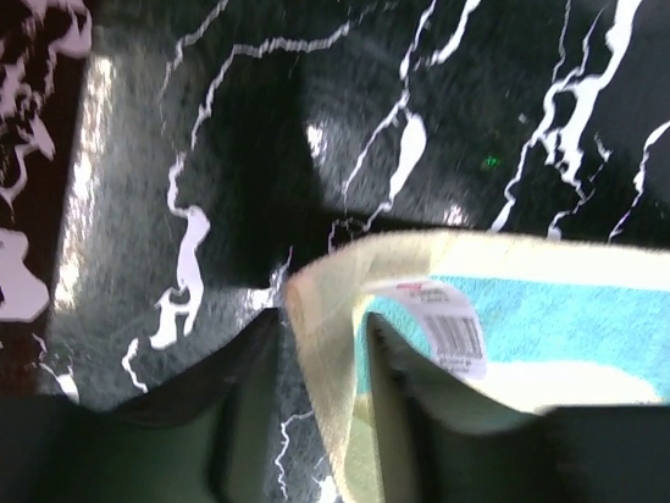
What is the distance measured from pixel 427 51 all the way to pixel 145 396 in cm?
11.9

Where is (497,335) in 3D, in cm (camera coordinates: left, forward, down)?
(-6.4, 18.9, 3.3)

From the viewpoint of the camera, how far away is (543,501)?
4.2 cm

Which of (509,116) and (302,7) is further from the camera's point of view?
(509,116)

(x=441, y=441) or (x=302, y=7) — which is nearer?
(x=441, y=441)

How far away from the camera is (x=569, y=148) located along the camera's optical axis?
16.5cm

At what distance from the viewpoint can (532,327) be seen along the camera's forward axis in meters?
0.19

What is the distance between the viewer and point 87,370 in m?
0.16

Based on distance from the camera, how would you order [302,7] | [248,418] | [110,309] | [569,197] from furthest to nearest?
1. [569,197]
2. [110,309]
3. [302,7]
4. [248,418]

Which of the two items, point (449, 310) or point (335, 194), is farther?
point (449, 310)

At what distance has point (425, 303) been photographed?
17.2 cm

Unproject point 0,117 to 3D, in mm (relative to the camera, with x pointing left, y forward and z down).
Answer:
(88, 124, -35)

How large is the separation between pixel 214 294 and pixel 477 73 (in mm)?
109

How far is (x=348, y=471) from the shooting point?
0.19 metres

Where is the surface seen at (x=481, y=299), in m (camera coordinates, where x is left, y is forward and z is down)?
(-0.055, 0.180, 0.018)

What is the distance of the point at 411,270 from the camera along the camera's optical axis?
6.59 inches

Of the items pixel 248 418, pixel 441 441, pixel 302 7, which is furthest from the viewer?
pixel 302 7

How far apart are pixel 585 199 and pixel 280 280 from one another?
0.12 meters

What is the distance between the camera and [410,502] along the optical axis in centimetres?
8.5

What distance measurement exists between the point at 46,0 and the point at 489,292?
16.3cm

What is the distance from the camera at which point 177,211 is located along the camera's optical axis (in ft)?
0.47

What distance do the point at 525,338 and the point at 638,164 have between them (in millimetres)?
77

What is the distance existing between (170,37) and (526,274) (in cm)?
14.5
